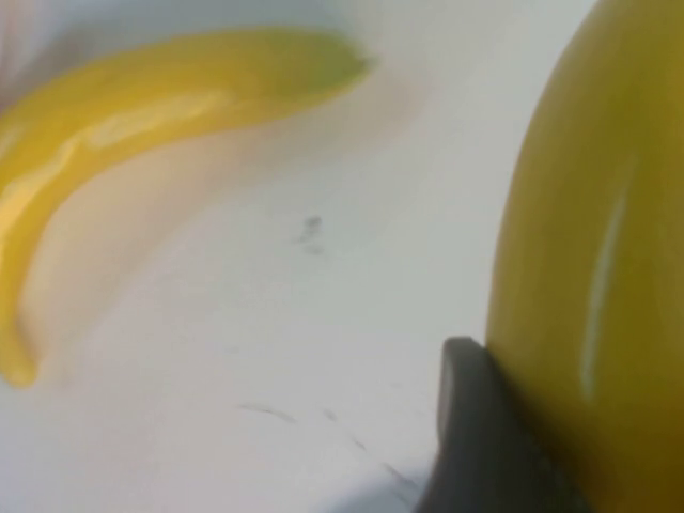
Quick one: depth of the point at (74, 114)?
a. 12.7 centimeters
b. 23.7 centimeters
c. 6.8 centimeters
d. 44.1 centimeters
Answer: b.
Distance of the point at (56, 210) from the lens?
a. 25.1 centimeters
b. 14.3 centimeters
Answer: a.
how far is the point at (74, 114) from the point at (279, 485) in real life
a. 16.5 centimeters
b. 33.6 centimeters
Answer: a.
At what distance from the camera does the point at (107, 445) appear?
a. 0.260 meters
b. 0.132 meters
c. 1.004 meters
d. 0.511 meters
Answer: a.
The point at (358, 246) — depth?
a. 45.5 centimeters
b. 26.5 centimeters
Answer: b.
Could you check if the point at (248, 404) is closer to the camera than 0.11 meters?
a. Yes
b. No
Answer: b.
